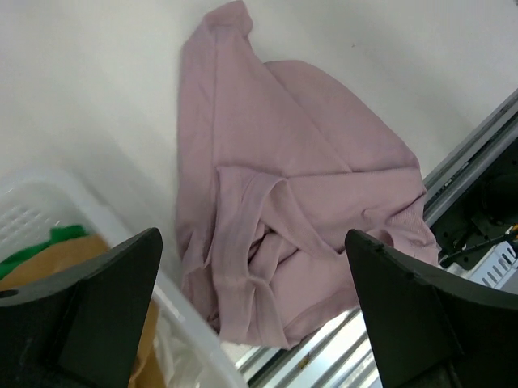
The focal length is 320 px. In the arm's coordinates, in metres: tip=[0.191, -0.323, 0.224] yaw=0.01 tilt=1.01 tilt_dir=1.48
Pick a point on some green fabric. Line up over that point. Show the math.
Green fabric: pixel (60, 234)
Where the gripper would land: (230, 239)
Offset right in the image: about -0.149 m
Offset up in the image: about 0.001 m
Image right, in the arm's axes = (cos(yaw), sin(yaw)) = (cos(0.01), sin(0.01)) = (1.000, 0.010)
Image up, in the arm's axes = (-sin(yaw), cos(yaw)) = (-0.010, 1.000)
Move = offset right * image right + offset up * image up = -0.149 * (1.000, 0.010) + 0.001 * (-0.010, 1.000) = (-0.149, 0.000) m
Goal = tip + move = (0.191, -0.323) + (-0.149, 0.000) = (0.042, -0.323) m
Length of the move = sqrt((-0.149)^2 + 0.000^2) = 0.149 m
Lined up before the move (within 0.02 m)? 0.149 >= 0.02, so no
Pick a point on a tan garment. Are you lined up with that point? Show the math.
Tan garment: pixel (60, 256)
Where the gripper would land: (230, 239)
Offset right in the image: about -0.135 m
Offset up in the image: about -0.016 m
Image right, in the arm's axes = (cos(yaw), sin(yaw)) = (cos(0.01), sin(0.01)) = (1.000, 0.010)
Image up, in the arm's axes = (-sin(yaw), cos(yaw)) = (-0.010, 1.000)
Move = offset right * image right + offset up * image up = -0.135 * (1.000, 0.010) + (-0.016) * (-0.010, 1.000) = (-0.135, -0.017) m
Goal = tip + move = (0.191, -0.323) + (-0.135, -0.017) = (0.056, -0.340) m
Length of the move = sqrt((-0.135)^2 + (-0.017)^2) = 0.136 m
Lined up (within 0.02 m)? 0.136 >= 0.02, so no
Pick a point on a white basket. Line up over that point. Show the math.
White basket: pixel (40, 200)
Where the gripper would land: (230, 239)
Offset right in the image: about -0.158 m
Offset up in the image: about 0.030 m
Image right, in the arm's axes = (cos(yaw), sin(yaw)) = (cos(0.01), sin(0.01)) = (1.000, 0.010)
Image up, in the arm's axes = (-sin(yaw), cos(yaw)) = (-0.010, 1.000)
Move = offset right * image right + offset up * image up = -0.158 * (1.000, 0.010) + 0.030 * (-0.010, 1.000) = (-0.158, 0.028) m
Goal = tip + move = (0.191, -0.323) + (-0.158, 0.028) = (0.033, -0.295) m
Length of the move = sqrt((-0.158)^2 + 0.028^2) = 0.160 m
Lined up before the move (within 0.02 m)? 0.160 >= 0.02, so no
